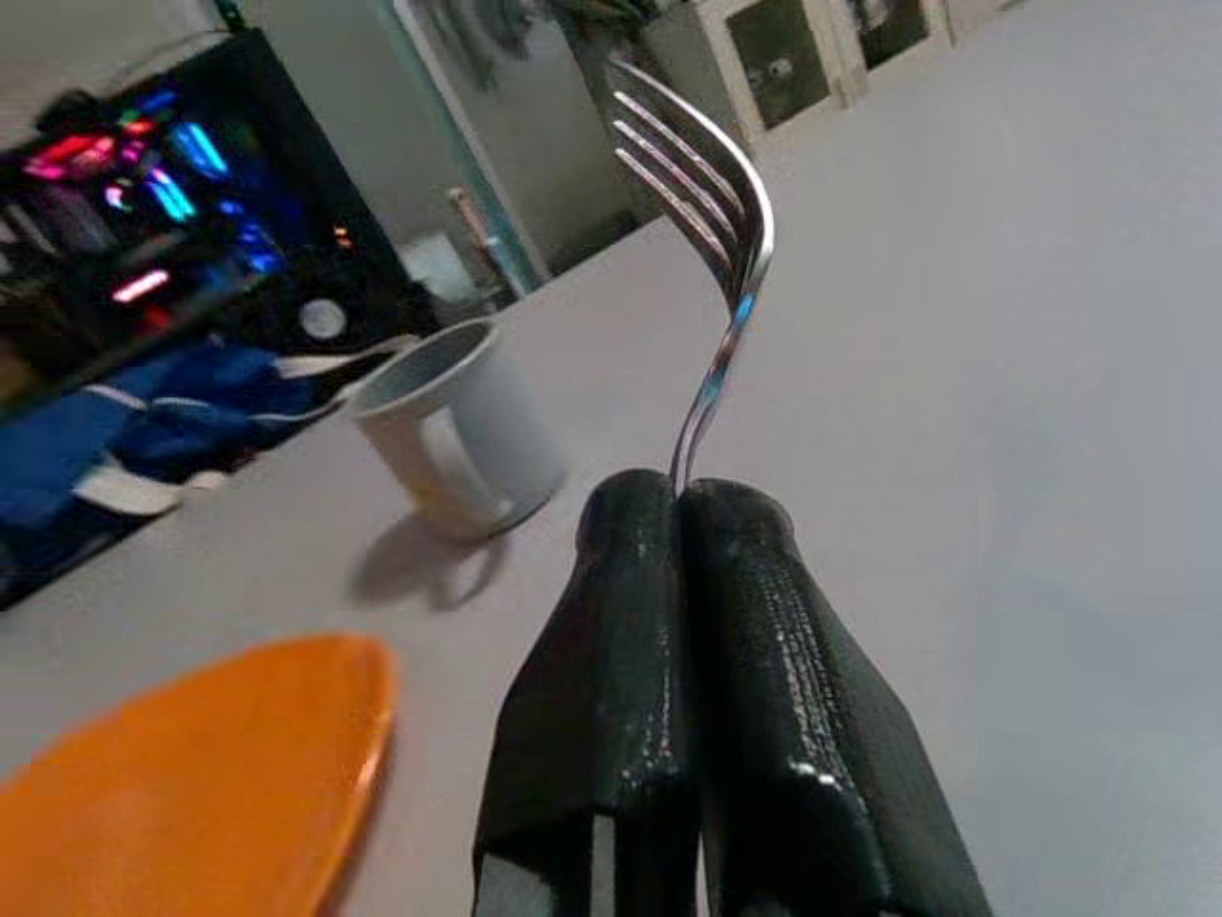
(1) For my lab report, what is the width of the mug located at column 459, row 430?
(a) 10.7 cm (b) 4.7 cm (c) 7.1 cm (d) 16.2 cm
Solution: (c) 7.1 cm
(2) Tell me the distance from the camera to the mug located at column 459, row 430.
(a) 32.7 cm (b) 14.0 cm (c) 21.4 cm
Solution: (a) 32.7 cm
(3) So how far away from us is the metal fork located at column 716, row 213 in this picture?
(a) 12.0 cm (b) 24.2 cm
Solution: (a) 12.0 cm
